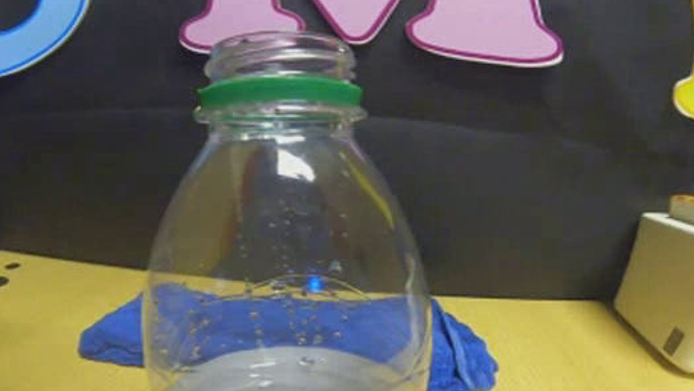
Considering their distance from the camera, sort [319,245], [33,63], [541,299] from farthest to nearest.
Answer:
[541,299], [33,63], [319,245]

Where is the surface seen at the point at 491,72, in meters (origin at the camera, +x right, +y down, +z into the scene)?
(0.147, -0.141, 0.394)

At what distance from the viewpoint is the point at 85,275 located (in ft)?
1.465

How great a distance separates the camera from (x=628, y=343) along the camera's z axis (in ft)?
1.173

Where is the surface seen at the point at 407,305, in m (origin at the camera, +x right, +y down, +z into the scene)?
(0.013, 0.026, 0.085)

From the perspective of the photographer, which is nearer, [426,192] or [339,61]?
[339,61]

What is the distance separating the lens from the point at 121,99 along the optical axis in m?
0.399

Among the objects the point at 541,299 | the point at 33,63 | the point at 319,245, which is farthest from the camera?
the point at 541,299

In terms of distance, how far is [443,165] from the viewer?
1.393ft

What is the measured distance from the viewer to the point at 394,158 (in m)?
0.423

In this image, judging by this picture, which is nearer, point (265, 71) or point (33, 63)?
point (265, 71)

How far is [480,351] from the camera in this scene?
0.317m

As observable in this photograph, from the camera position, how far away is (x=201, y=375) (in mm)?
73

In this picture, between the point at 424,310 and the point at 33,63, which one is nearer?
the point at 424,310

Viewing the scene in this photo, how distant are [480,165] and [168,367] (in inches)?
15.65

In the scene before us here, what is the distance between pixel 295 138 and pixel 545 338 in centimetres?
40.6

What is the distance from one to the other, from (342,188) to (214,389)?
5.2 cm

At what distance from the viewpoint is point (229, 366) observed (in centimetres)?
7.3

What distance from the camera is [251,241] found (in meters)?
0.076

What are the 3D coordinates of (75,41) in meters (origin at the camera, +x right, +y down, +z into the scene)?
(-0.292, -0.207, 0.374)

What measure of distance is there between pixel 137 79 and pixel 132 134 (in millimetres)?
70

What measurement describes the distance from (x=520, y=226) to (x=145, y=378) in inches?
16.09
